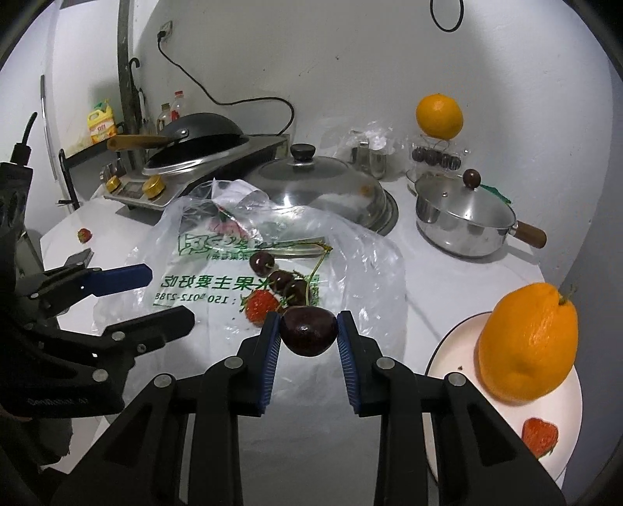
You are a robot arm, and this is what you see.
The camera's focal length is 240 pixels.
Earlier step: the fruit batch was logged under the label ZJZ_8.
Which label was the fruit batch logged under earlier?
Label ZJZ_8

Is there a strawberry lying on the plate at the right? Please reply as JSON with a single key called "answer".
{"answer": "yes"}

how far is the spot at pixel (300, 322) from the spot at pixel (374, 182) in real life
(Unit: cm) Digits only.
32.8

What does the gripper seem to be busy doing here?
It seems to be picking up fruit from a plastic bag on a white surface.

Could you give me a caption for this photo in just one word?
Kitchen

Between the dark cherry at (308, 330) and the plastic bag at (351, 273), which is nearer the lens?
dark cherry

